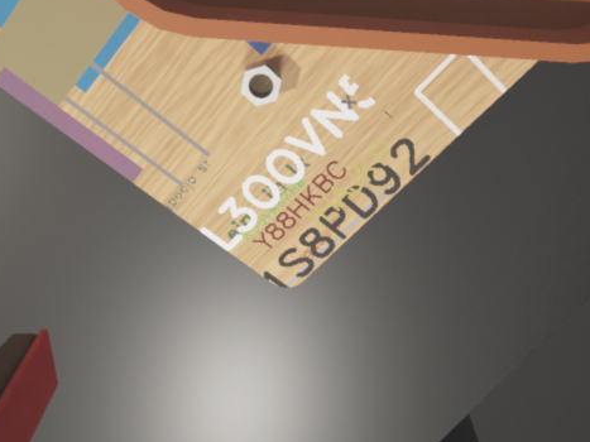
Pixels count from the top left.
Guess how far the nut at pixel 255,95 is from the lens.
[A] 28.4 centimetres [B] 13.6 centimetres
[A] 28.4 centimetres
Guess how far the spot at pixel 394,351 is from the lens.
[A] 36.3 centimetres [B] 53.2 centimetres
[A] 36.3 centimetres
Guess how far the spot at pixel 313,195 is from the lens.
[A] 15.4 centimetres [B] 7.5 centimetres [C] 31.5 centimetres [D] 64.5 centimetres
[C] 31.5 centimetres
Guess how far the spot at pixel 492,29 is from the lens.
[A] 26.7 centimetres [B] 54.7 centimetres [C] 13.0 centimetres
[A] 26.7 centimetres
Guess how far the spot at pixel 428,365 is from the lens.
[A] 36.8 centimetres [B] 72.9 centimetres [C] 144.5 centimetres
[A] 36.8 centimetres
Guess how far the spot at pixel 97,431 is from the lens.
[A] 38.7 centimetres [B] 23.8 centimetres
[A] 38.7 centimetres
